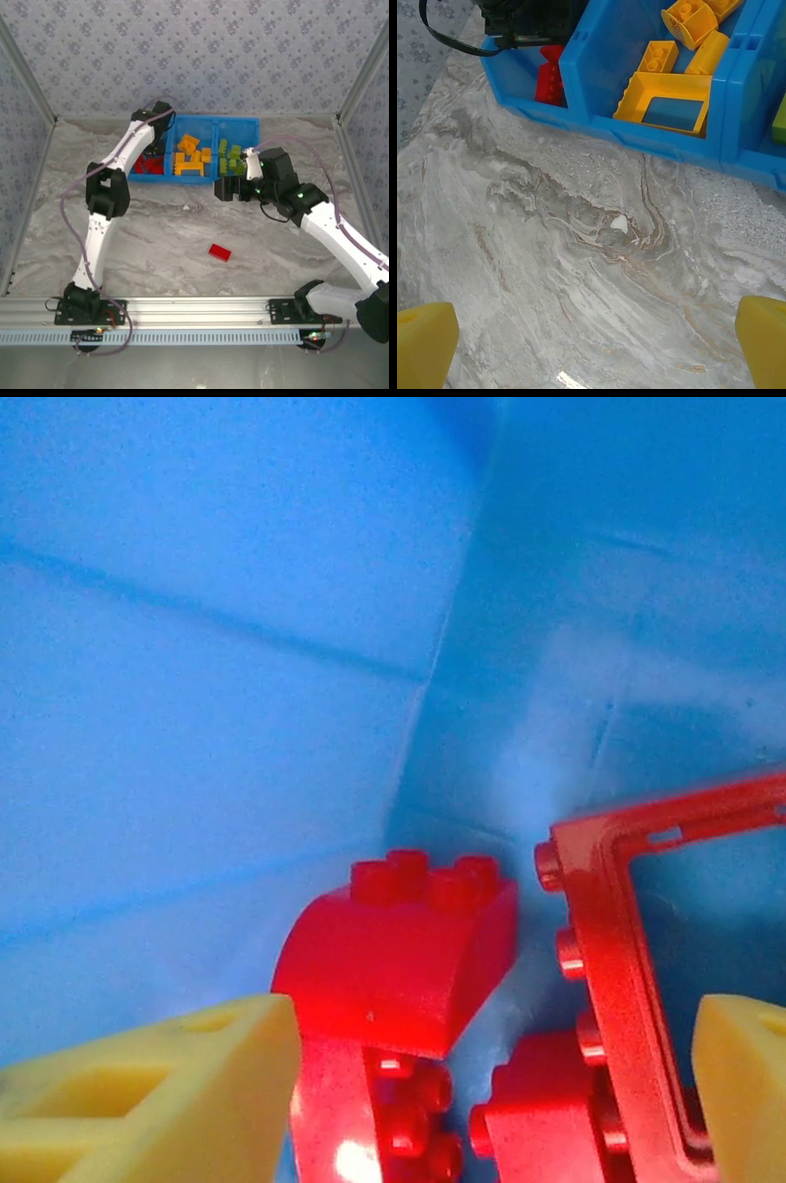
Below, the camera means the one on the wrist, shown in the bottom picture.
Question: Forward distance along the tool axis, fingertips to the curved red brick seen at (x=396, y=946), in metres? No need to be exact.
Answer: 0.02 m.

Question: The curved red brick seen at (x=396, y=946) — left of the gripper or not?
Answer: Yes.

